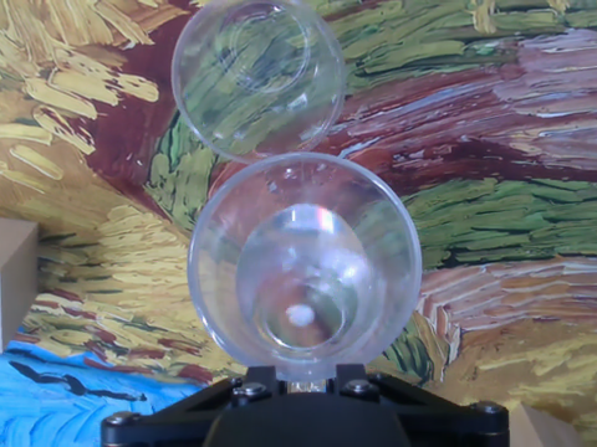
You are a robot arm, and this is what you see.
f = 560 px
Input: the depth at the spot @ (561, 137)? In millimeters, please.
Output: roughly 358 millimeters
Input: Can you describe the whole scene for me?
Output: I'm looking down at two clear cups, a larger one near my black gripper and a smaller one just beyond it. They are on a surface covered with a colourful, brushstroke-style painted pattern in yellow, green, dark red and blue. Part of a light brown, box-like object shows at the left edge.
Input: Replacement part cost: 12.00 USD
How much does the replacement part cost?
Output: The replacement part costs 12.00 USD.
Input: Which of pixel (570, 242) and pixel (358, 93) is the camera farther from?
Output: pixel (570, 242)
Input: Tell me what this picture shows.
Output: It shows two transparent cups on a colourful painted-looking surface, with a black gripper at the bottom edge.
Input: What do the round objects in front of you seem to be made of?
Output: They seem to be made of clear plastic or glass.
